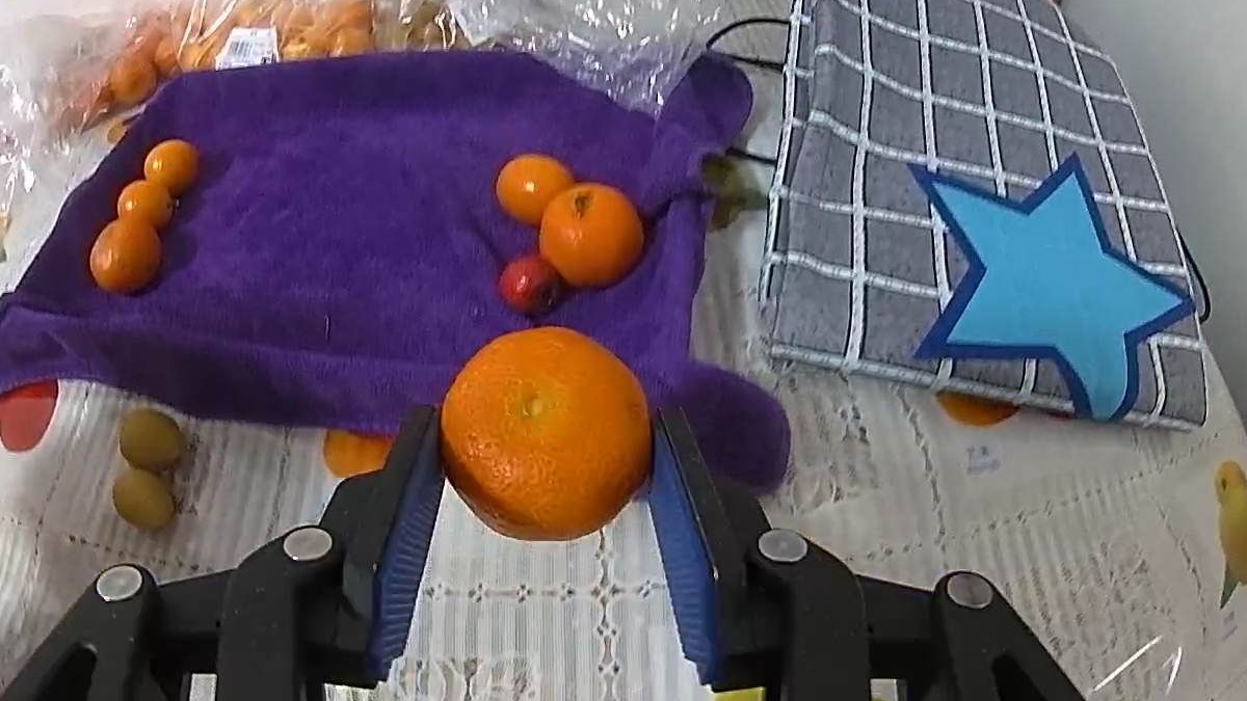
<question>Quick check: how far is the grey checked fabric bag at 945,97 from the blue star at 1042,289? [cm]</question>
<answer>The distance separating the grey checked fabric bag at 945,97 and the blue star at 1042,289 is roughly 12.3 cm.</answer>
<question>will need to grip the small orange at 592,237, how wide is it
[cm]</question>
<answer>Side to side, the width of the small orange at 592,237 is about 3.9 cm.</answer>
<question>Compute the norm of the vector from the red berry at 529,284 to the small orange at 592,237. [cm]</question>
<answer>The real-world distance between the red berry at 529,284 and the small orange at 592,237 is approximately 3.1 cm.</answer>
